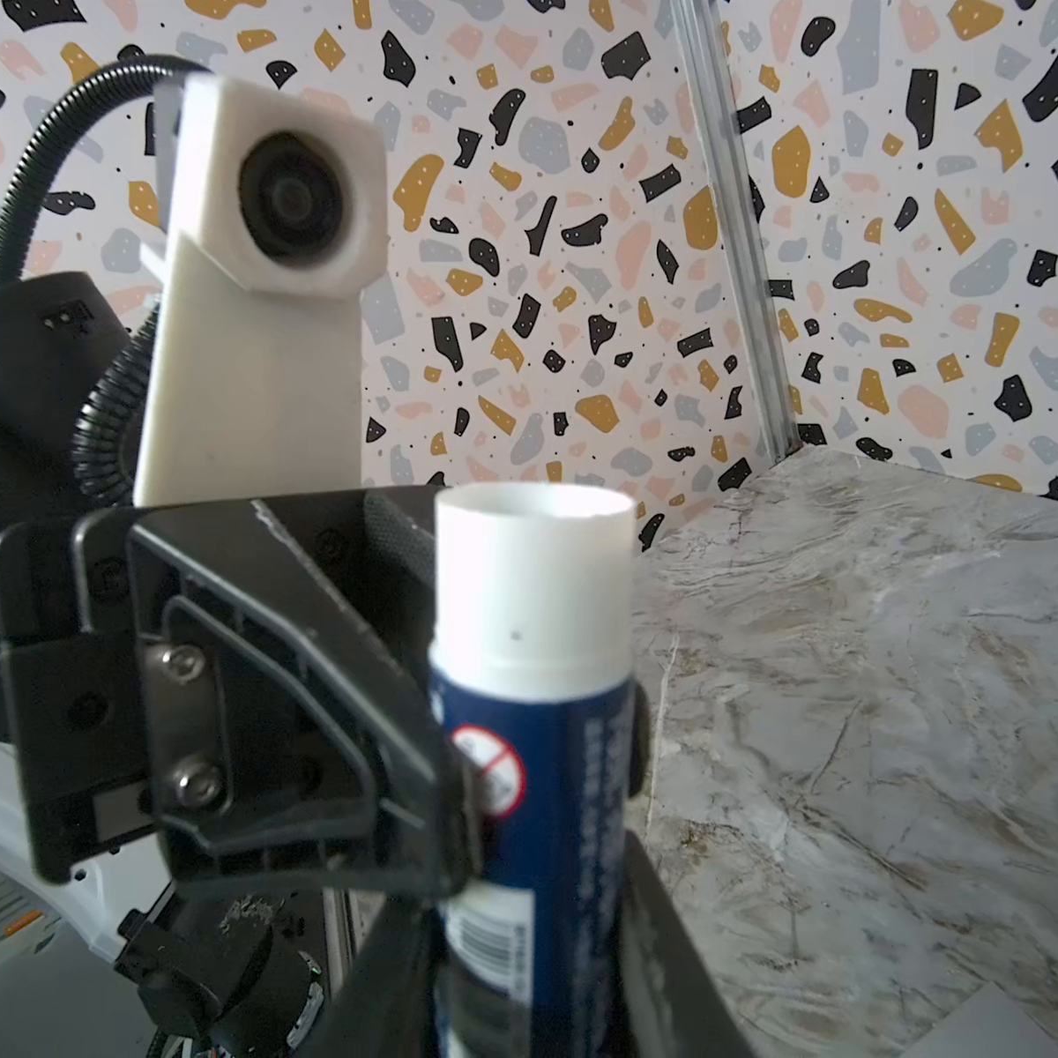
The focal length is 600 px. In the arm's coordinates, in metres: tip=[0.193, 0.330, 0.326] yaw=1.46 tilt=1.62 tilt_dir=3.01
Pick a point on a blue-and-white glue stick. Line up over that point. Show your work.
Blue-and-white glue stick: at (535, 545)
Where the gripper would land: (519, 863)
Offset right in the image ≈ 0.022 m
Offset up in the image ≈ -0.013 m, after correcting for the viewing angle (in raw pixels, the point is above the landing spot)
Image right, in the arm's axes = (cos(yaw), sin(yaw)) = (cos(1.46), sin(1.46)) = (0.111, 0.994)
Image up, in the arm's axes = (-sin(yaw), cos(yaw)) = (-0.994, 0.111)
Move = offset right · image right + offset up · image up = 0.022 · (0.111, 0.994) + (-0.013) · (-0.994, 0.111) = (0.015, 0.020) m
Target = tip + move = (0.193, 0.330) + (0.015, 0.020) = (0.208, 0.350) m
Length of the move = √(0.015² + 0.020²) = 0.025 m
Lined up before the move (within 0.02 m)? 0.025 ≥ 0.02, so no
